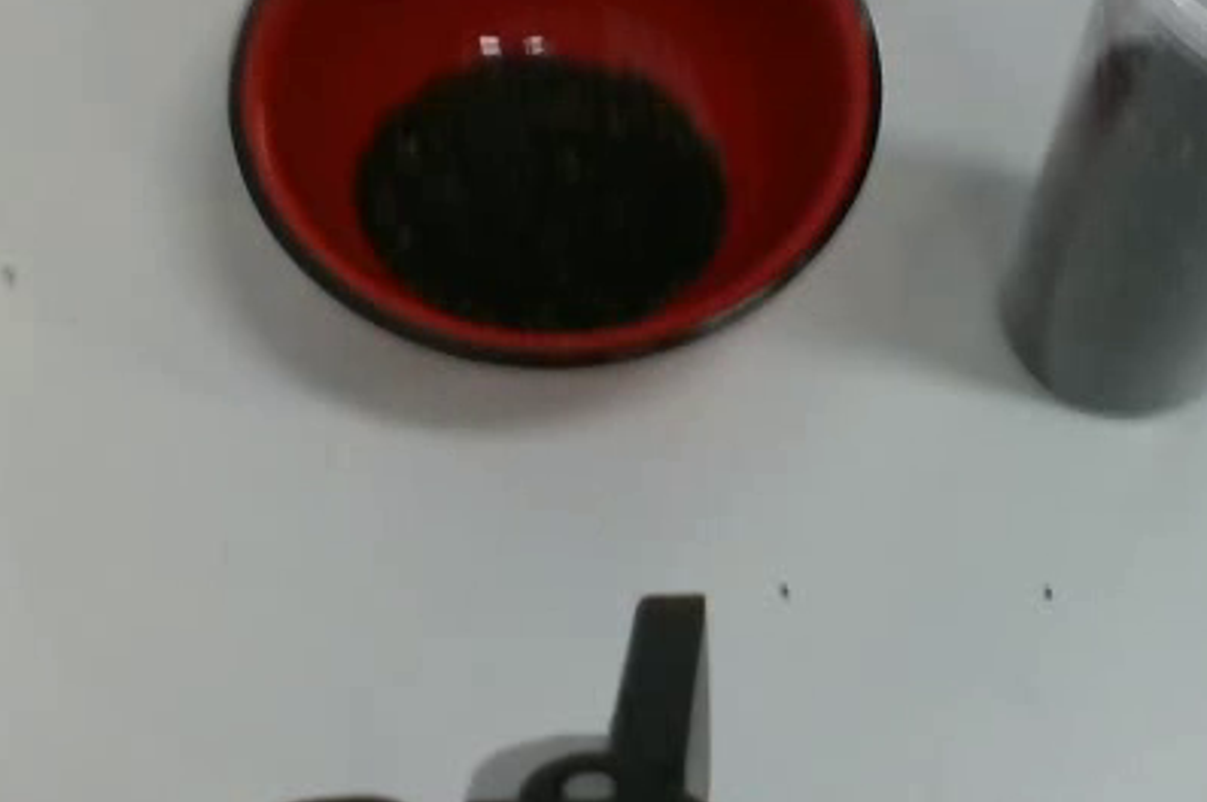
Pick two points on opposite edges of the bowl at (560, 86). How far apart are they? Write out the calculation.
Actual size ~ 15.5 cm
Edge pixels: (232, 94), (880, 94)
Apparent size = 880 - 232 = 648 px
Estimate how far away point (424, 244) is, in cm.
47.2
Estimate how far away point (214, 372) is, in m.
0.476
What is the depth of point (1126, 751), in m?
0.452
